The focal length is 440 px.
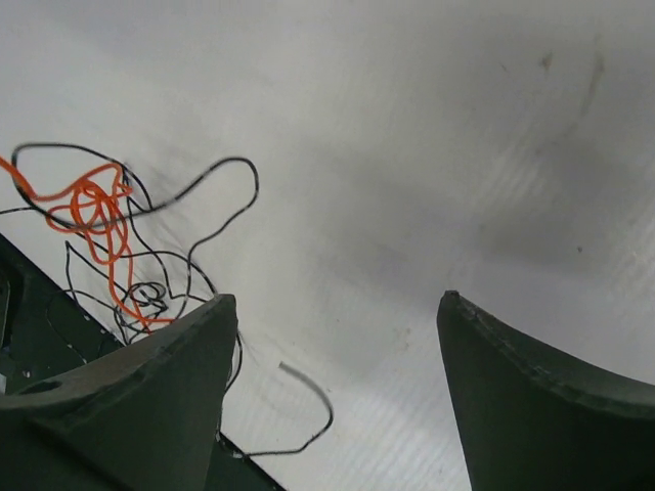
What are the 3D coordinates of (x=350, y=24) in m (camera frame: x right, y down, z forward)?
(0.009, -0.088, 0.175)

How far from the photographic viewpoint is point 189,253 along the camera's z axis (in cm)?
23.6

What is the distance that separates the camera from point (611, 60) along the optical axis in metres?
0.136

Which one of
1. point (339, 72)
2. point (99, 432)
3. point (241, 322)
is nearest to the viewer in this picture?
point (99, 432)

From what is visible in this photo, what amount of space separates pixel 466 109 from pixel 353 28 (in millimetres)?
56

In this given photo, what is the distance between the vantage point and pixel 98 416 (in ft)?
0.214

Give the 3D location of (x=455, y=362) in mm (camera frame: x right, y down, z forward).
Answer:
(37, 34, 126)

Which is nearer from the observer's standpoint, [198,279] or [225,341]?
[225,341]

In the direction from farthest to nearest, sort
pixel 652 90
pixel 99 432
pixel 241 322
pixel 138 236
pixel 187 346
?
1. pixel 138 236
2. pixel 241 322
3. pixel 652 90
4. pixel 187 346
5. pixel 99 432

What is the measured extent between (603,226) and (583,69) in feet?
0.171

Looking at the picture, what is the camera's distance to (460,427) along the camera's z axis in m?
0.123

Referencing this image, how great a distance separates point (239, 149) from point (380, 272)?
0.290 feet

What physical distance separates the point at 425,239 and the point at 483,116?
51mm

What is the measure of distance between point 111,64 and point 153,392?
21.7cm

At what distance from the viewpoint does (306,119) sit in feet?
0.626

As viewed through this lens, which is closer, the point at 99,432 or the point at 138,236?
the point at 99,432

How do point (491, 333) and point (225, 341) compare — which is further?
point (225, 341)

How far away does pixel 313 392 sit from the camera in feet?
0.699

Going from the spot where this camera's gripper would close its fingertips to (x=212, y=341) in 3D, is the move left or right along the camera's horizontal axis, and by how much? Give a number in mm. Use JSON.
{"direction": "left", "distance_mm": 35}

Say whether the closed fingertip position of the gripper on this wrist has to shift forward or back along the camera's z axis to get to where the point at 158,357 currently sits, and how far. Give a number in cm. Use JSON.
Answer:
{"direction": "back", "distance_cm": 5.9}

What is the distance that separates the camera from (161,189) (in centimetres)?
23.8

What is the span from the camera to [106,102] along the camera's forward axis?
0.247 meters

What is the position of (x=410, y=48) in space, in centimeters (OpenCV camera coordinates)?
(3.1, -7.4, 16.5)

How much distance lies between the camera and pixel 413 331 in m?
0.183

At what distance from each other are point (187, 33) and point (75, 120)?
0.322ft

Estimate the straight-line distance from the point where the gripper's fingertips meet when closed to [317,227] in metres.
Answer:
0.056

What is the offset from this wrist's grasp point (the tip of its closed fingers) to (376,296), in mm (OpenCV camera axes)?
(17, 3, 40)
